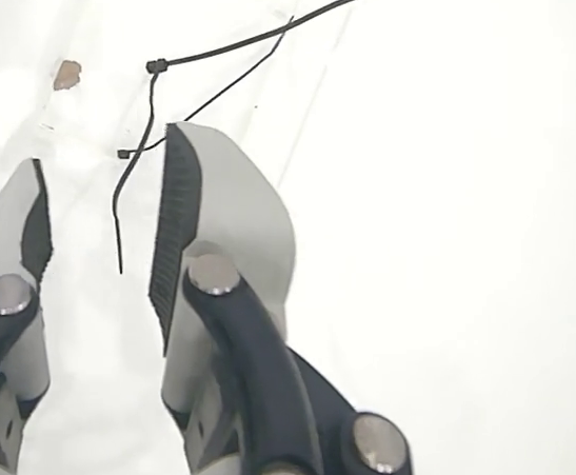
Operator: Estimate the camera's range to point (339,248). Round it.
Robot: Maybe 11 inches.
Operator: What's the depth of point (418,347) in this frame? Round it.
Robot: The depth is 12 inches.
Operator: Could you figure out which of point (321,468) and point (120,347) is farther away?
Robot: I'd go with point (120,347).
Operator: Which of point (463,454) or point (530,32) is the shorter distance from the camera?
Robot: Point (530,32) sits closer.
